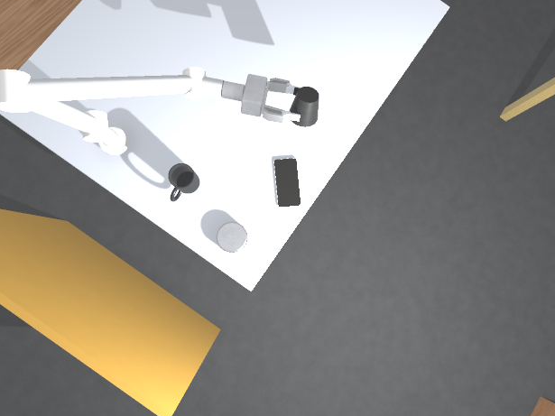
Q: Tell me the distance from the viewpoint to the spot at (423, 357).
A: about 207.0cm
Q: What's the distance to the cup at (306, 106) from the camera position?
A: about 102.9cm
Q: Tell me the distance between the spot at (299, 107) and the can at (232, 236).
A: about 39.2cm
